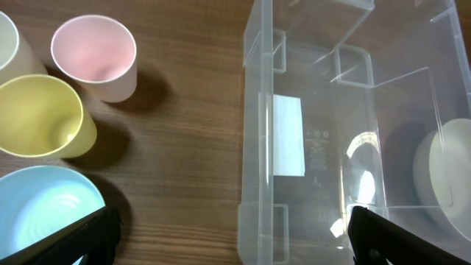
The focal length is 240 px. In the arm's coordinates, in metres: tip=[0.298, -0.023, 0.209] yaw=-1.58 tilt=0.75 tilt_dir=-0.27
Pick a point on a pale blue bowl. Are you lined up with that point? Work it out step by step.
Pale blue bowl: pixel (44, 210)
Spot straight below the gripper: (192, 203)
Gap right in the image: about -0.163 m
Gap up in the image: about -0.009 m
Image right, in the arm's axes = (cos(yaw), sin(yaw)) = (cos(-1.58), sin(-1.58)) = (-0.009, -1.000)
Image up, in the arm's axes = (-sin(yaw), cos(yaw)) = (1.000, -0.009)
Move = gap right * image right + gap up * image up = -0.163 * (-0.009, -1.000) + (-0.009) * (1.000, -0.009) = (-0.008, 0.163) m
Target = tip + move = (0.298, -0.023) + (-0.008, 0.163) = (0.290, 0.140) m
Distance to move = sqrt((-0.008)^2 + 0.163^2) = 0.163 m
Lined up (within 0.02 m)? 0.163 >= 0.02, so no
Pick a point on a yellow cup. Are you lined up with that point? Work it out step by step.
Yellow cup: pixel (37, 117)
Spot straight below the gripper: (192, 203)
Gap right in the image: about -0.174 m
Gap up in the image: about 0.088 m
Image right, in the arm's axes = (cos(yaw), sin(yaw)) = (cos(-1.58), sin(-1.58)) = (-0.009, -1.000)
Image up, in the arm's axes = (-sin(yaw), cos(yaw)) = (1.000, -0.009)
Move = gap right * image right + gap up * image up = -0.174 * (-0.009, -1.000) + 0.088 * (1.000, -0.009) = (0.090, 0.173) m
Target = tip + move = (0.298, -0.023) + (0.090, 0.173) = (0.388, 0.150) m
Distance to move = sqrt(0.090^2 + 0.173^2) = 0.195 m
Lined up (within 0.02 m)? 0.195 >= 0.02, so no
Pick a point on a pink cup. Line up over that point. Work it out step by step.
Pink cup: pixel (93, 54)
Spot straight below the gripper: (192, 203)
Gap right in the image: about -0.131 m
Gap up in the image: about 0.171 m
Image right, in the arm's axes = (cos(yaw), sin(yaw)) = (cos(-1.58), sin(-1.58)) = (-0.009, -1.000)
Image up, in the arm's axes = (-sin(yaw), cos(yaw)) = (1.000, -0.009)
Move = gap right * image right + gap up * image up = -0.131 * (-0.009, -1.000) + 0.171 * (1.000, -0.009) = (0.172, 0.129) m
Target = tip + move = (0.298, -0.023) + (0.172, 0.129) = (0.470, 0.106) m
Distance to move = sqrt(0.172^2 + 0.129^2) = 0.215 m
Lined up to begin with (within 0.02 m)? 0.215 >= 0.02, so no
